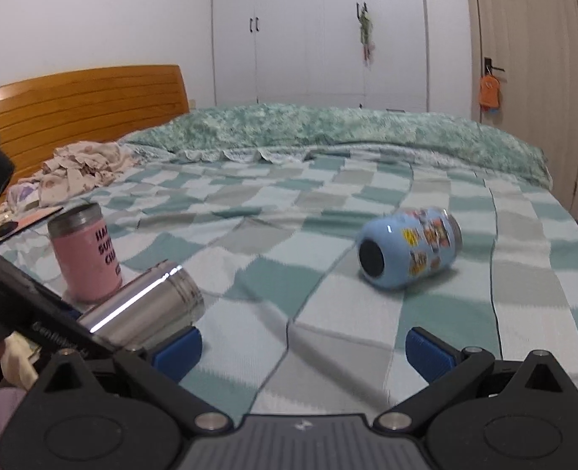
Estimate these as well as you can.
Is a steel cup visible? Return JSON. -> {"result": true}
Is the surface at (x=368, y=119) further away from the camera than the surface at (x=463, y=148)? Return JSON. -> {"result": true}
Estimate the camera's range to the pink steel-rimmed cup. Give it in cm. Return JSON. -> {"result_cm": 32.3}
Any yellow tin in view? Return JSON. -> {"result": false}
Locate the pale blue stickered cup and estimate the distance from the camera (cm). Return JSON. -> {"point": [409, 248], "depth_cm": 31.0}
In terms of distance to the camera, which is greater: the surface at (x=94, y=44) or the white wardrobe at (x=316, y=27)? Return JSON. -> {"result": "white wardrobe at (x=316, y=27)"}
